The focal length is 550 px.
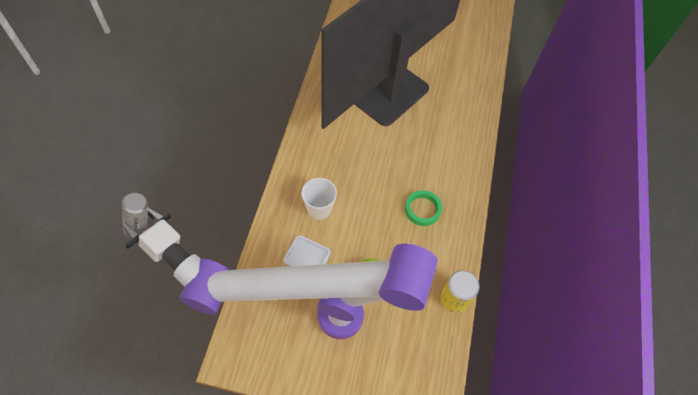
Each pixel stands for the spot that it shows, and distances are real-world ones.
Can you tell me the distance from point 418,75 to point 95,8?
168.9cm

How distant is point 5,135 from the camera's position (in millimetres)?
2408

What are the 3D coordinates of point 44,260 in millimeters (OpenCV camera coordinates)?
(-1178, 244, 2145)

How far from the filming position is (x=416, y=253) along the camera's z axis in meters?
0.99

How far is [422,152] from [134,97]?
5.063ft

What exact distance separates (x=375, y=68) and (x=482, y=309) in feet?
3.56

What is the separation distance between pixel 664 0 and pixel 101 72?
2.40 meters

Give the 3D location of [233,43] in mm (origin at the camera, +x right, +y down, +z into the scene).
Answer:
(-568, -758, 2719)

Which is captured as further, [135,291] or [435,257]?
[135,291]

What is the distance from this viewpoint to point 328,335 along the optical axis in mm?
1340

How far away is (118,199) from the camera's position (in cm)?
228.4

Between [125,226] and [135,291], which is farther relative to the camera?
[135,291]

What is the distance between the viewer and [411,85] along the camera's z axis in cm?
172.5

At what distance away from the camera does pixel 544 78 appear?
2.25m

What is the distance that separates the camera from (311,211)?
1.45m

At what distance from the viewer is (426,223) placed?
1488 mm
